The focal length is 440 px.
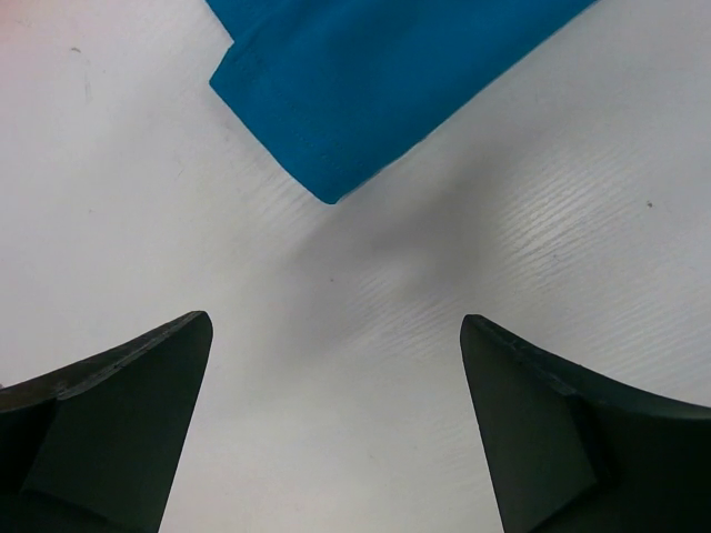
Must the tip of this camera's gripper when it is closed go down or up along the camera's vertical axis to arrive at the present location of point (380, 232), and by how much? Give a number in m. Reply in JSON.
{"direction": "up", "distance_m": 0.035}

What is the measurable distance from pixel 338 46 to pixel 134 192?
122mm

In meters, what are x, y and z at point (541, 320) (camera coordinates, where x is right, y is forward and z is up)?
(0.085, 0.192, -0.021)

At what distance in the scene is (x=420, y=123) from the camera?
16.5cm

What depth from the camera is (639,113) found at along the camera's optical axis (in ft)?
0.521

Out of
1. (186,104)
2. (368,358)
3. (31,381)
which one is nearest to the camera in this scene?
(31,381)

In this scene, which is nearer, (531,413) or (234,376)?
(531,413)

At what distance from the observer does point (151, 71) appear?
188mm

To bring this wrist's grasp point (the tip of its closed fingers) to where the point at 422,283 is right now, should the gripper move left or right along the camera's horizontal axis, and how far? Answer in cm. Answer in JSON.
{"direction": "right", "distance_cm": 3.8}

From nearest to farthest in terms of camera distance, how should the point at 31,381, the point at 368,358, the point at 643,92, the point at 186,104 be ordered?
the point at 31,381
the point at 643,92
the point at 186,104
the point at 368,358

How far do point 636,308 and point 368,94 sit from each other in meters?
0.142

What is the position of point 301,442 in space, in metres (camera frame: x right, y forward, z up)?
(-0.027, 0.242, -0.094)

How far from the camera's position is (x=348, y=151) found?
167mm

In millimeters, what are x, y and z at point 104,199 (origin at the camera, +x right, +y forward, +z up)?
(-122, 214, 37)

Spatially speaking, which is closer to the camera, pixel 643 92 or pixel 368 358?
pixel 643 92

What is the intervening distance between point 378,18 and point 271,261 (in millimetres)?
112

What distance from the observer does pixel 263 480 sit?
25.7cm

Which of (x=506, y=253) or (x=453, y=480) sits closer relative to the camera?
(x=506, y=253)

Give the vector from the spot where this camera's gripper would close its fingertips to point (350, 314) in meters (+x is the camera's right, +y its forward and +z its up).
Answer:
(0.005, 0.060, -0.003)

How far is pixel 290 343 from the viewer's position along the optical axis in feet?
0.725

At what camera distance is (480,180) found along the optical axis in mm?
177

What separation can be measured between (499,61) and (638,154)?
0.065 m

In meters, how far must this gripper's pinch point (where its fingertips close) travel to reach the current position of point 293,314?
0.069

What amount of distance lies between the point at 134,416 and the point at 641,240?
0.619 feet

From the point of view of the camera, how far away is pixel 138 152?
0.202m

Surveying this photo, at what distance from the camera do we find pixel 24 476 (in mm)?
66

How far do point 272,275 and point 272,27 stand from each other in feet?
0.347
